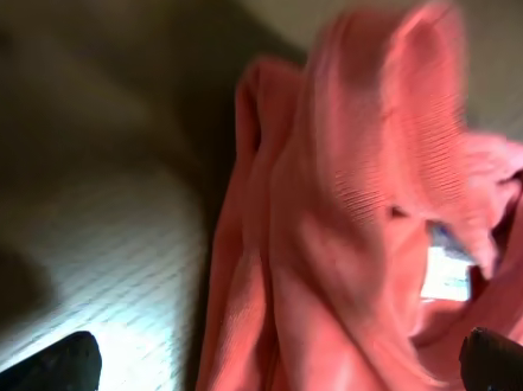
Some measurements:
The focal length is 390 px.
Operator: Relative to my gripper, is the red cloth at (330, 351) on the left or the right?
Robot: Right, that's it.
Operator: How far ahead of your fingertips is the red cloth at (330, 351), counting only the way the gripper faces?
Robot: Roughly 1.5 centimeters ahead of the tips.
